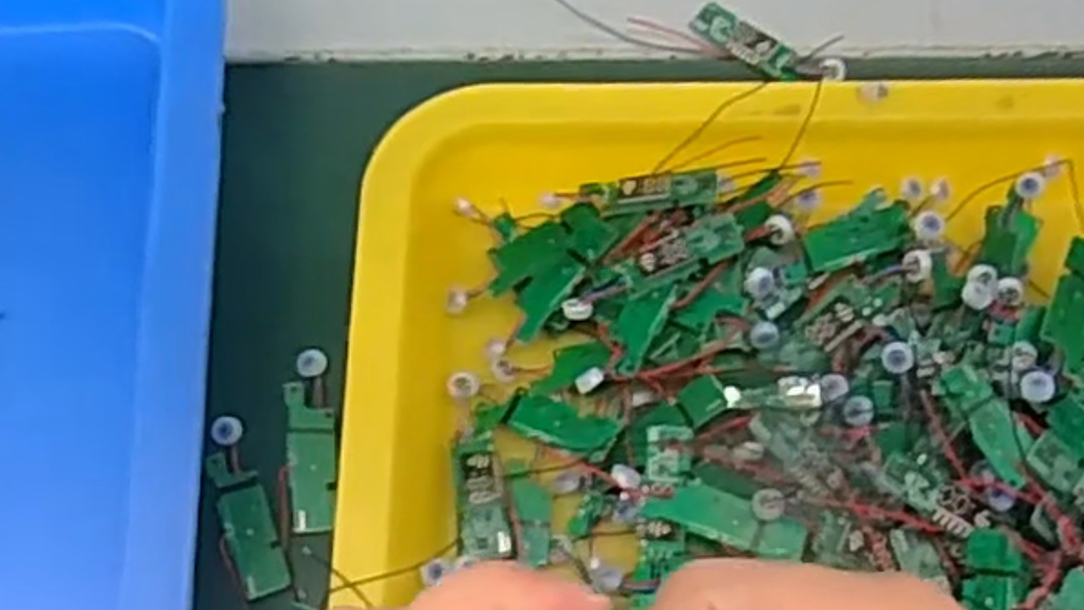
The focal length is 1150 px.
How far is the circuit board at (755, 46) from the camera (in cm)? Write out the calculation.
Edge pixels: (696, 13), (805, 79)
Actual size ~ 4.0 cm
Apparent size = sqrt((805 - 696)**2 + (79 - 13)**2) = 127 px
Distance = focal length * actual size / apparent size = 1150 * 4.0 / 127 = 36.2 cm
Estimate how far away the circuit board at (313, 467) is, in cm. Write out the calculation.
Edge pixels: (309, 384), (308, 536)
Actual size ~ 4.3 cm
Apparent size = sqrt((309 - 308)**2 + (536 - 384)**2) = 152 px
Distance = focal length * actual size / apparent size = 1150 * 4.3 / 152 = 32.5 cm
